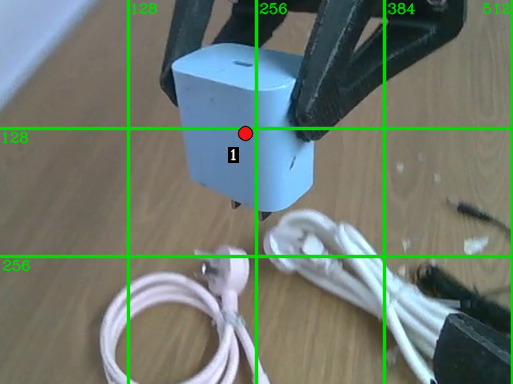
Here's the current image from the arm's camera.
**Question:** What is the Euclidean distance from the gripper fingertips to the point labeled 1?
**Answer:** approximately 62 millimetres

